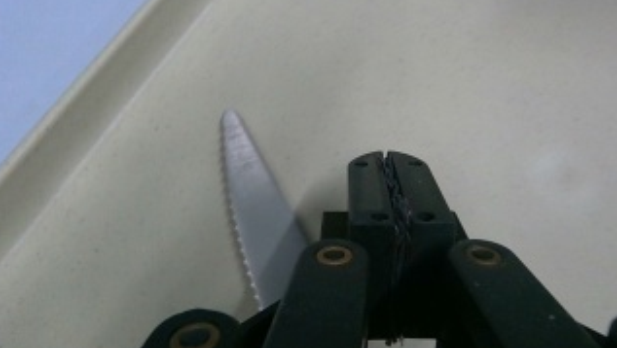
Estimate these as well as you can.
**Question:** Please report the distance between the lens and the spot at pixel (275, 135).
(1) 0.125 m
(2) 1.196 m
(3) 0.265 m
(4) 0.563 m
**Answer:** 1

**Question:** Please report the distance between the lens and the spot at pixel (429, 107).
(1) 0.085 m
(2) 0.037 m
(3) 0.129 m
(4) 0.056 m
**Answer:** 3

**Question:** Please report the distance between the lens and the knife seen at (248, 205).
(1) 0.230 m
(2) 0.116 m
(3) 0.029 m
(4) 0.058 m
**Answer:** 2

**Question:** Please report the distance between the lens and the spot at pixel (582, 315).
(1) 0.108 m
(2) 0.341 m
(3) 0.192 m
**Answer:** 1

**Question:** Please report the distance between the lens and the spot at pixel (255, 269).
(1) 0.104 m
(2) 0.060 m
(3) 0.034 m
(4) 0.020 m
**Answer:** 1

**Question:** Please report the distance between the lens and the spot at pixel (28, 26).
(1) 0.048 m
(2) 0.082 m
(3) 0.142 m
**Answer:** 3

